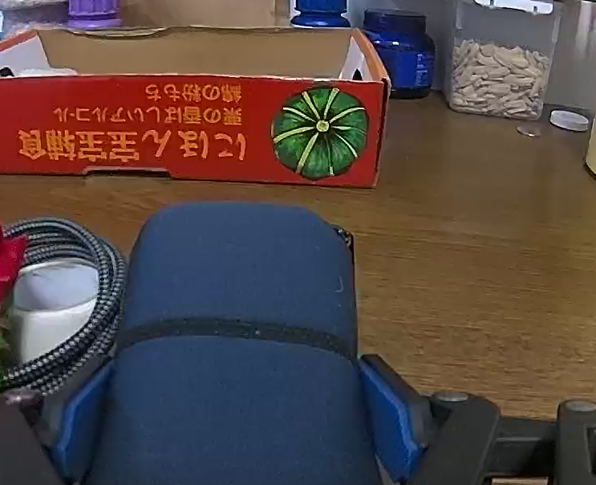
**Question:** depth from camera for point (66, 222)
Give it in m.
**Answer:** 0.219 m

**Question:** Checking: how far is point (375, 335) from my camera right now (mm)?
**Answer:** 244 mm

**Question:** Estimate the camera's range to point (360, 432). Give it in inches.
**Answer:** 4.7 in

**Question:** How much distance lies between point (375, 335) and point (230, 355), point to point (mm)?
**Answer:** 128 mm

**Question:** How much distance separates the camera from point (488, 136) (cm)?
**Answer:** 49.1 cm

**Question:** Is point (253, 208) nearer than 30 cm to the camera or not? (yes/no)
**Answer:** yes

